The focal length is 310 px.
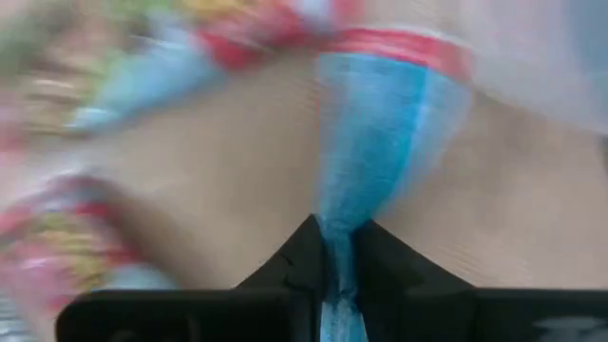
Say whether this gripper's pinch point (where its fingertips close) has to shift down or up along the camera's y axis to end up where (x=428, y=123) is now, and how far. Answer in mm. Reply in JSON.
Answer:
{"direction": "up", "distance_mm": 34}

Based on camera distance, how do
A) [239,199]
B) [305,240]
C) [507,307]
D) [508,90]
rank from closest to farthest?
[507,307]
[305,240]
[508,90]
[239,199]

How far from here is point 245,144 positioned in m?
0.120

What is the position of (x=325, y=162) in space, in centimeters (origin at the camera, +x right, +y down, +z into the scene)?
(0.8, -0.3, 11.5)

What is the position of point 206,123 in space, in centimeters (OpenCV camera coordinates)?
(-3.8, -1.9, 12.0)

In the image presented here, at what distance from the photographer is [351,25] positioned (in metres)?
0.091

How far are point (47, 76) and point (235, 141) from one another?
73mm

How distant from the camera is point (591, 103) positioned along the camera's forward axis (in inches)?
4.03

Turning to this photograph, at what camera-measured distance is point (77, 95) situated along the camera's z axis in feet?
0.365

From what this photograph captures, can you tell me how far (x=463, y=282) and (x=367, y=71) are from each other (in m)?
0.061

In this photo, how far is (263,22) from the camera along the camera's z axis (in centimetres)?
9.3

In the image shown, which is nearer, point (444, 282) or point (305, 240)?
point (444, 282)

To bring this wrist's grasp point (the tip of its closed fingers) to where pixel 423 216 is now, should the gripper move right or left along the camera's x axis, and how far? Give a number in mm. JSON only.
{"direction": "right", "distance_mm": 36}

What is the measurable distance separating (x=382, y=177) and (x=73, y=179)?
4.68 inches

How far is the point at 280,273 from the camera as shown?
0.065m

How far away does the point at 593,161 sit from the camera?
0.350 ft

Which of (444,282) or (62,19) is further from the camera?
(62,19)

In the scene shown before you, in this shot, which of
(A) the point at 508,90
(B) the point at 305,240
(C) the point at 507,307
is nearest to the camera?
(C) the point at 507,307

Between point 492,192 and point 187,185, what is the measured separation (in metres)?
0.118

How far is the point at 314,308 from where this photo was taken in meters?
0.065

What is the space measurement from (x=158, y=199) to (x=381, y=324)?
0.102 metres

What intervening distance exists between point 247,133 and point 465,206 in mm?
87

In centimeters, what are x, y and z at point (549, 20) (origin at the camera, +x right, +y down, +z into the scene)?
(7.8, -4.8, 9.8)

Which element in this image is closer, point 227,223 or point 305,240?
point 305,240

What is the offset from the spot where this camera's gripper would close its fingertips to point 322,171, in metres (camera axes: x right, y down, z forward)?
(-0.003, -0.019, 0.008)

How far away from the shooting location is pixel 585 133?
0.105m

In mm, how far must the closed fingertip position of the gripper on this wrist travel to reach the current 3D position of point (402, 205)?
28
